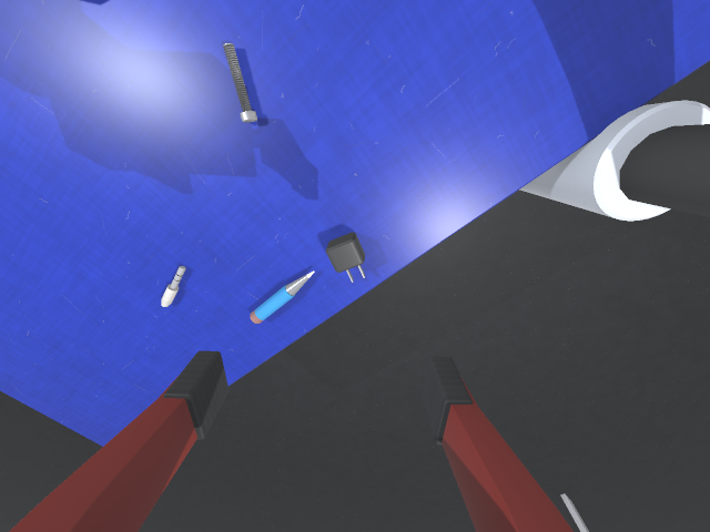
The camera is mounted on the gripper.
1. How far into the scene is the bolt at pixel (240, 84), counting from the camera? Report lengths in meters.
About 0.205m.
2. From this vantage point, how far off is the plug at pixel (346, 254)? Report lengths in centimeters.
About 24.2cm.
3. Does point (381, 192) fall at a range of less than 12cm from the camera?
No.
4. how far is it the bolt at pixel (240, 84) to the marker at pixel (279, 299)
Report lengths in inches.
About 7.5in.
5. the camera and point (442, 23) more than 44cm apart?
No.
